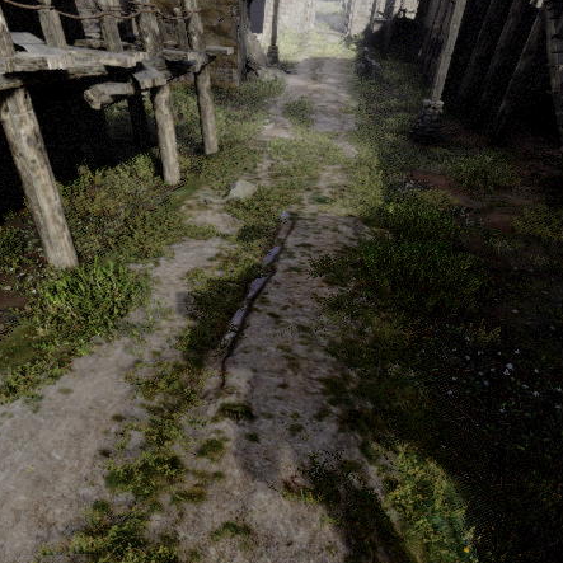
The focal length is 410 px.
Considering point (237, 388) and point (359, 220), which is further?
point (359, 220)

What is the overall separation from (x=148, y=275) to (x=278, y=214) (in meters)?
3.43

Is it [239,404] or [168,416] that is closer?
[168,416]

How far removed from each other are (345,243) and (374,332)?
2438 mm

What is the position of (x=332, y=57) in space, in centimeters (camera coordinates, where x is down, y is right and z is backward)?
(-1572, 349, -2910)

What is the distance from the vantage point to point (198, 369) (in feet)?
14.3

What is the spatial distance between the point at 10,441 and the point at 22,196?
6.43 meters

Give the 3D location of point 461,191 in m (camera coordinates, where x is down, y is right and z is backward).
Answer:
(-2.22, 4.42, -10.38)

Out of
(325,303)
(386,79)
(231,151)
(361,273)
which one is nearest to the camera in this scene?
(325,303)

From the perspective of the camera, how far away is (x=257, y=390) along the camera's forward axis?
4156 mm

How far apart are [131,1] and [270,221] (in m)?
5.14

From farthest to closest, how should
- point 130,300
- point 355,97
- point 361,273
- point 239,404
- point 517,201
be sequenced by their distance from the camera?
point 355,97 → point 517,201 → point 361,273 → point 130,300 → point 239,404

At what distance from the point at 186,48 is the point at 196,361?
8214mm

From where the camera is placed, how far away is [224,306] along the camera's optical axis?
17.1 feet

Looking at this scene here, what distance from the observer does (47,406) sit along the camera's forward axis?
3.67 m

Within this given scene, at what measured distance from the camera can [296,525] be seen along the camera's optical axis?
119 inches

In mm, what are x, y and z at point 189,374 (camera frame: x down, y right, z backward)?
(992, -987, -4280)

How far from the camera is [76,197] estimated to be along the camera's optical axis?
323 inches

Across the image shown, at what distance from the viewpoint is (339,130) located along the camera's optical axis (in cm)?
1442

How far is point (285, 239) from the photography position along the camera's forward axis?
726 centimetres

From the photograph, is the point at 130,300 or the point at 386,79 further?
the point at 386,79

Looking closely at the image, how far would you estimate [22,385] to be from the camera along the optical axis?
3.76 meters

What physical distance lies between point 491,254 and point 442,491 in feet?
17.4
